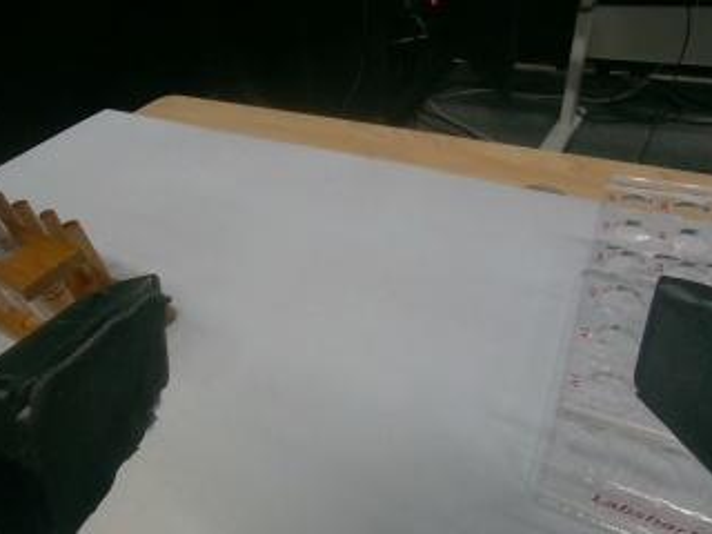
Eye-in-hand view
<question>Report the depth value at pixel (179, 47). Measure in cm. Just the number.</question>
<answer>151.1</answer>
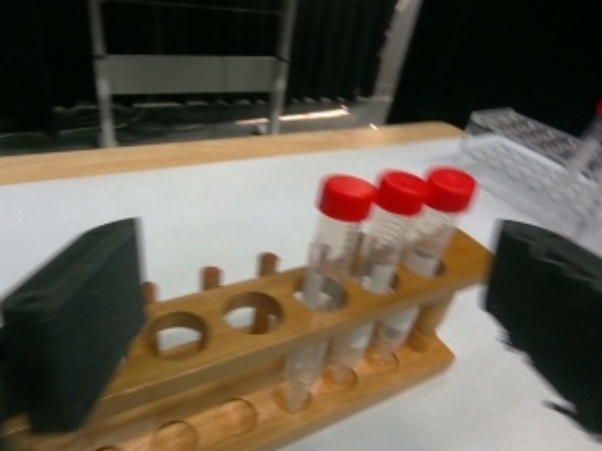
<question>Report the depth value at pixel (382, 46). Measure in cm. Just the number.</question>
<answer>255.0</answer>
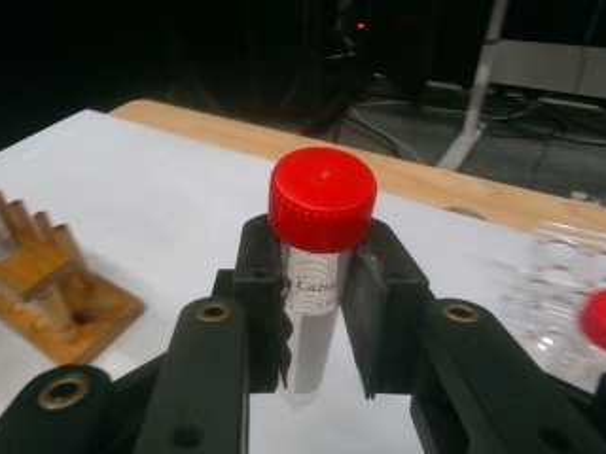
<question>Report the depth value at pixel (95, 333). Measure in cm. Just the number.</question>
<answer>27.5</answer>
